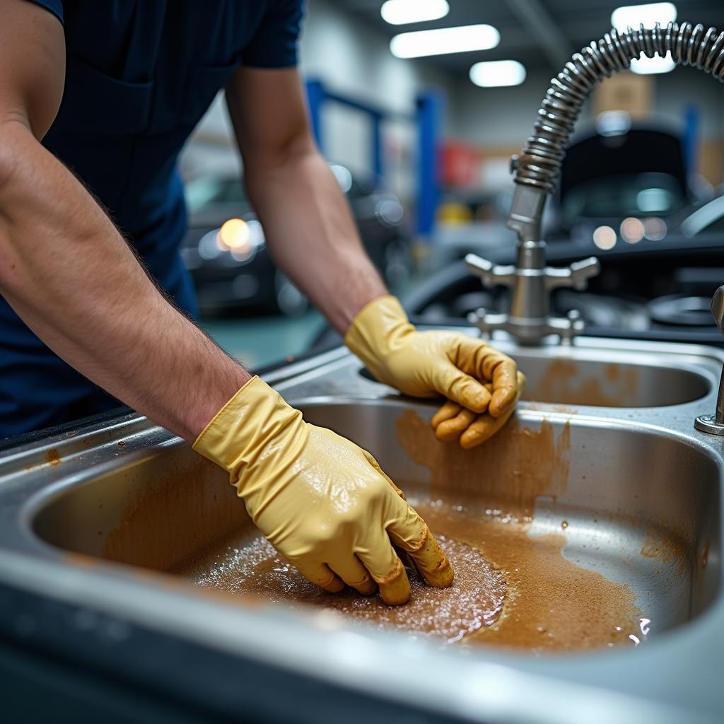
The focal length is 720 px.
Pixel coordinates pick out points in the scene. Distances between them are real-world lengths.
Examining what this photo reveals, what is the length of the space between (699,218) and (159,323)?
237cm

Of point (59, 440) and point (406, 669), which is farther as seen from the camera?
point (59, 440)

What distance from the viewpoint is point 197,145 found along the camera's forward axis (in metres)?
7.70

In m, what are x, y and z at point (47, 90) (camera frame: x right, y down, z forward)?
(-0.31, -0.27, 0.72)

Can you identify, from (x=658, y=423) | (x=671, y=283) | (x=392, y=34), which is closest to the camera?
(x=658, y=423)

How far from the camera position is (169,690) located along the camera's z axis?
0.35m

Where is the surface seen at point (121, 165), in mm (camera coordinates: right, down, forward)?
(-358, -293, 1071)

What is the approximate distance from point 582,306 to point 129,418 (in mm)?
1406

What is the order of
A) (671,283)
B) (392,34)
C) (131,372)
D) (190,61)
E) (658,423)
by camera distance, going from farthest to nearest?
(392,34) > (671,283) > (190,61) > (658,423) > (131,372)

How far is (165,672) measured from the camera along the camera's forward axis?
35 cm

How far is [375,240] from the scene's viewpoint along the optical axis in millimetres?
6414

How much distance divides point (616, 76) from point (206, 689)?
8692mm

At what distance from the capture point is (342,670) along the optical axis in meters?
0.33

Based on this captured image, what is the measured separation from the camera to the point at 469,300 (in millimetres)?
1885

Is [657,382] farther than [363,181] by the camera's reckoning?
No

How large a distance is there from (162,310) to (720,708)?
1.83ft

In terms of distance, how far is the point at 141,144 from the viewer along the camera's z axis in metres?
1.07

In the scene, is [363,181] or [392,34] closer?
[363,181]

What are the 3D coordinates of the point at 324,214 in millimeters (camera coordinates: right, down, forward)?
(-65, -256, 1247)

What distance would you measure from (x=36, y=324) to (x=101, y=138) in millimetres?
432

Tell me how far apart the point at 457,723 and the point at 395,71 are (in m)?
13.1

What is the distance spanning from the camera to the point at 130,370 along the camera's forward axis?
68 centimetres

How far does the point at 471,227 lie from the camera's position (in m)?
9.34
